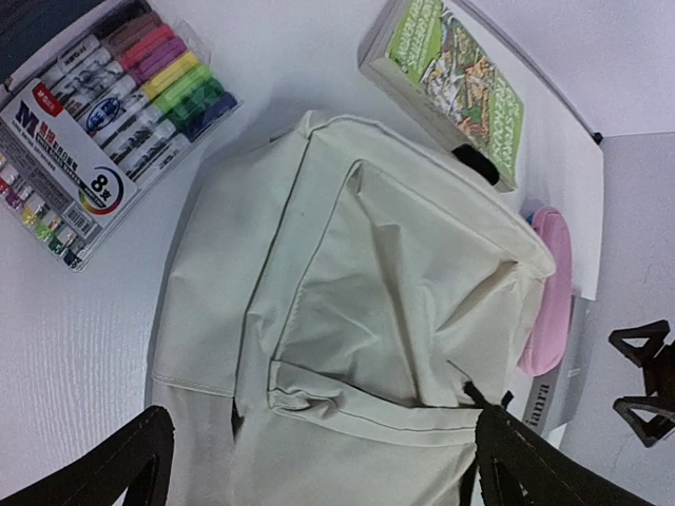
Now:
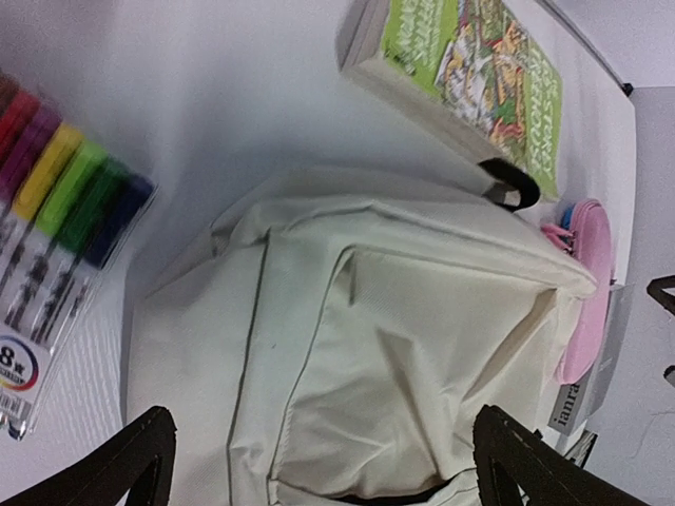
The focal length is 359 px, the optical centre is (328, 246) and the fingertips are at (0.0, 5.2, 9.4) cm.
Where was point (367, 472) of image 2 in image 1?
[358, 360]
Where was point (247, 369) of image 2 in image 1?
[279, 231]
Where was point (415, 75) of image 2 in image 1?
[407, 73]
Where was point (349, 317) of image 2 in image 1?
[354, 217]
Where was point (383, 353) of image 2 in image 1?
[376, 256]
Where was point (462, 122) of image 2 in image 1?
[438, 111]
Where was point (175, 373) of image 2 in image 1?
[227, 219]
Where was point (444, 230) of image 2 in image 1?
[423, 155]
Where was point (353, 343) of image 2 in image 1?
[355, 240]
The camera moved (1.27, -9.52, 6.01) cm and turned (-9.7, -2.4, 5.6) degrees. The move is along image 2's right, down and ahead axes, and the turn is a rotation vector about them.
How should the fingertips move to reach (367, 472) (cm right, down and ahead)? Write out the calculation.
In image 1: (358, 360)
Lens distortion: too large to triangulate
Depth: about 17.4 cm
Right of the camera: about 2.2 cm
Down from the camera: about 12.7 cm
From the fingertips = (right, down, depth) - fingertips = (2.2, 12.7, 17.4) - (0.0, 5.2, 9.4) = (2.2, 7.5, 8.0) cm
If I closed now, would that point be between the fingertips? no
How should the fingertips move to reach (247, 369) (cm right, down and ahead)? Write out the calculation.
In image 1: (279, 231)
Lens distortion: small
Corrected for the turn = (279, 231) rotated by (9.7, 2.4, -5.6) degrees = (289, 174)
Disparity in y = 174 - 369 = -195 px
Pixels from centre = 174 - 246 = -72 px
Depth = (focal length * move down - pixels from centre * move ahead) / disparity = (359 * (-9.52) - (-72) * 6.01) / (-195) = (-3417.68 - (-432.72)) / (-195) = -2984.96 / (-195) = 15.3 cm
Right of the camera: about -3.7 cm
Down from the camera: about 5.5 cm
From the fingertips = (right, down, depth) - fingertips = (-3.7, 5.5, 15.3) - (0.0, 5.2, 9.4) = (-3.7, 0.3, 5.9) cm
If I closed now, would that point be between the fingertips? no
